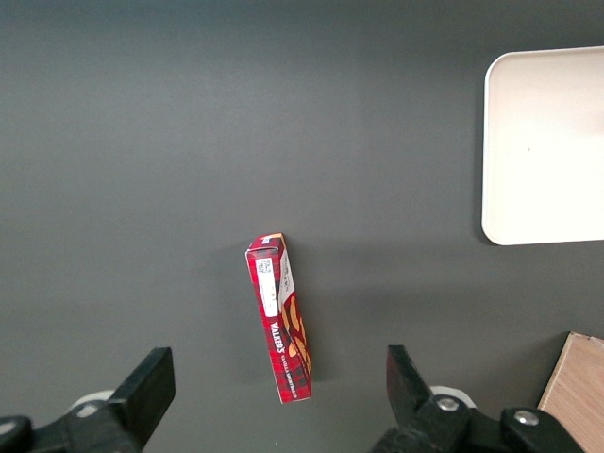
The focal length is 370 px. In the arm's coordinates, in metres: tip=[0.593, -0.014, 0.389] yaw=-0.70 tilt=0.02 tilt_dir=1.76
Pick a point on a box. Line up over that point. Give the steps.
Box: pixel (267, 259)
Going straight down, the gripper lands at: (299, 227)
Gap right in the image ≈ -0.037 m
Gap up in the image ≈ -0.025 m
Image right, in the arm's axes = (cos(yaw), sin(yaw)) = (cos(-0.70), sin(-0.70)) = (0.765, -0.644)
Image up, in the arm's axes = (-sin(yaw), cos(yaw)) = (0.644, 0.765)
Move = gap right × image right + gap up × image up = -0.037 × (0.765, -0.644) + (-0.025) × (0.644, 0.765) = (-0.044, 0.005) m
Target = tip + move = (0.593, -0.014) + (-0.044, 0.005) = (0.549, -0.009) m
Distance to move = √((-0.044)² + 0.005²) = 0.044 m
Lined up before moving (within 0.02 m)? 0.044 ≥ 0.02, so no
